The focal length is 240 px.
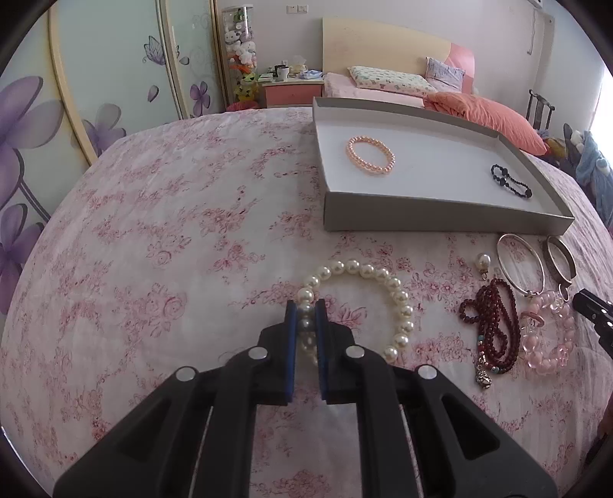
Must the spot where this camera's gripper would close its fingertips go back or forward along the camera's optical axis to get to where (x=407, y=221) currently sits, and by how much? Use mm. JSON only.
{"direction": "forward", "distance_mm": 25}

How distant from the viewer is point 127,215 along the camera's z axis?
0.605ft

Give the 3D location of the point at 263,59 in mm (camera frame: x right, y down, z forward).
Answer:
(-362, -1652, 1518)

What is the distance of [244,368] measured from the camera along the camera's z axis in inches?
2.54

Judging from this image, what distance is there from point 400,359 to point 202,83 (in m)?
1.93

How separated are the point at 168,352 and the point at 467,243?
0.749ft

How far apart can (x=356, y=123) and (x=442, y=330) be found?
0.27 meters

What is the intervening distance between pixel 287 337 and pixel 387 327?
0.221 feet

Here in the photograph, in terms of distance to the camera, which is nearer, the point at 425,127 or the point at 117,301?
the point at 117,301

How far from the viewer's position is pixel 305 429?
0.09m

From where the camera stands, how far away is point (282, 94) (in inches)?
60.89

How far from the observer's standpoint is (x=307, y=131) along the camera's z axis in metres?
0.27

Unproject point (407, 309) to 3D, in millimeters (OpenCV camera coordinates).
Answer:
(60, 35, 128)

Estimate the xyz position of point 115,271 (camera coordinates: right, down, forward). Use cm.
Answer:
(-15.5, 1.8, 14.5)

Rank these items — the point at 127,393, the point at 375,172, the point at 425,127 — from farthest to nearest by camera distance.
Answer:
the point at 425,127 > the point at 375,172 > the point at 127,393

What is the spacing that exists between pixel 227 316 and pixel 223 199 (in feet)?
0.35

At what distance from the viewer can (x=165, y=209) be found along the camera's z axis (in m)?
0.19

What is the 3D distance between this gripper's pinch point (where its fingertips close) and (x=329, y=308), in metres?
0.01

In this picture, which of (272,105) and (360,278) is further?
(272,105)

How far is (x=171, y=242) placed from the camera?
0.16m

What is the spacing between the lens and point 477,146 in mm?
271

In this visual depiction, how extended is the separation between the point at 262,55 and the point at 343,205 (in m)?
2.17

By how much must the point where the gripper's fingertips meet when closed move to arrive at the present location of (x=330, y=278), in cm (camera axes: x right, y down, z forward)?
(1.6, -1.7, 1.4)

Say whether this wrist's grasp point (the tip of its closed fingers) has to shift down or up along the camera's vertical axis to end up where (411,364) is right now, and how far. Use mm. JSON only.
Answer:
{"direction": "down", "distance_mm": 29}

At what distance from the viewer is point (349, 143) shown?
9.21 inches

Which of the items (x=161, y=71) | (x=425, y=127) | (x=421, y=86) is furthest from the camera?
(x=421, y=86)

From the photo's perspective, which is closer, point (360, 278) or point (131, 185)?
point (360, 278)
